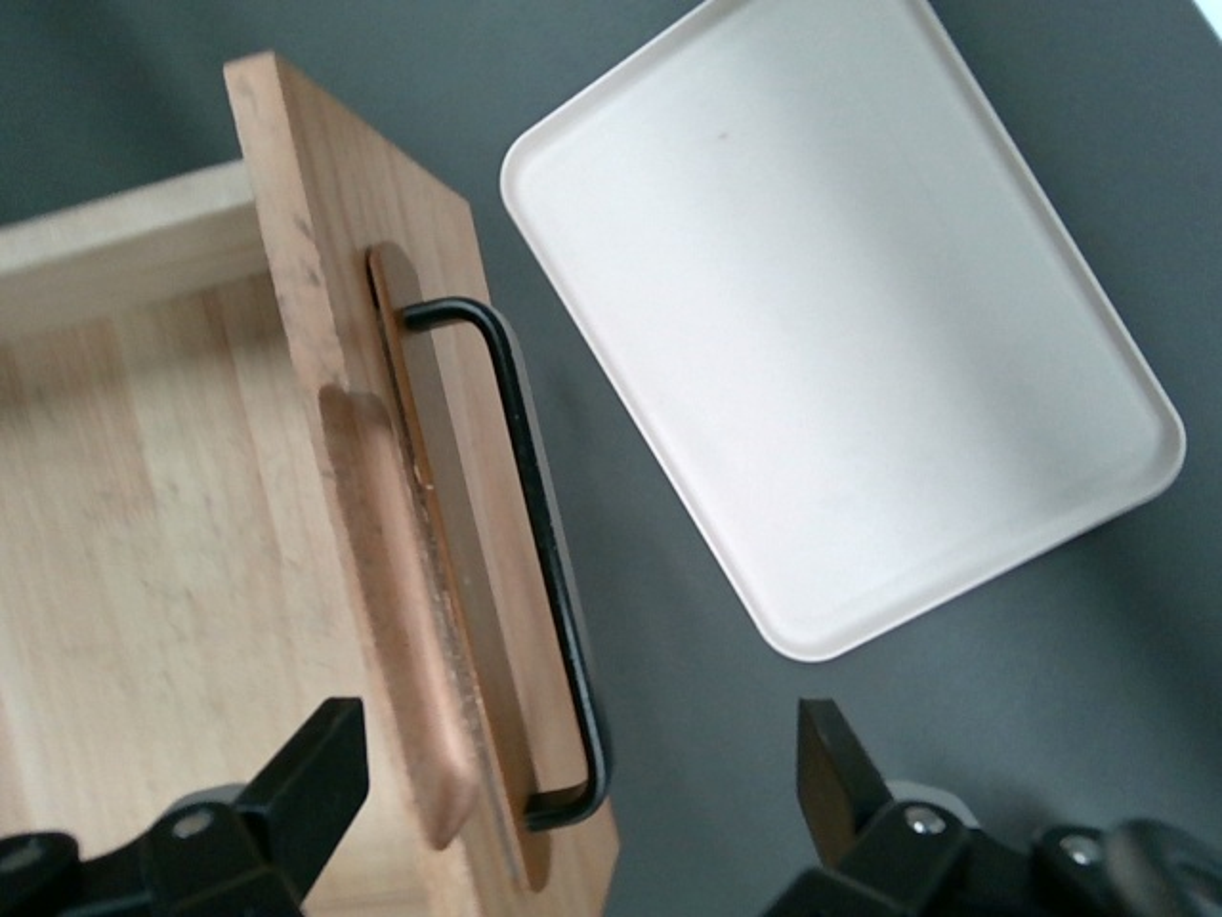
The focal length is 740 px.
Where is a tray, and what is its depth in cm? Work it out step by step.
Location: (850, 325)
Endpoints: (638, 423), (1037, 185)
Apparent size = √((1037 - 638)² + (423 - 185)²) = 465 px
Actual size ≈ 27.6 cm
Distance = focal length × actual size / apparent size = 740 × 27.6 / 465 = 43.9 cm
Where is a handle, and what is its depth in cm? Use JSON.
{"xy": [558, 807], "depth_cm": 23.3}
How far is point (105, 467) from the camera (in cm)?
31.0
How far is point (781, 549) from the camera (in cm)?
47.5
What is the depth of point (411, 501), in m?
0.21
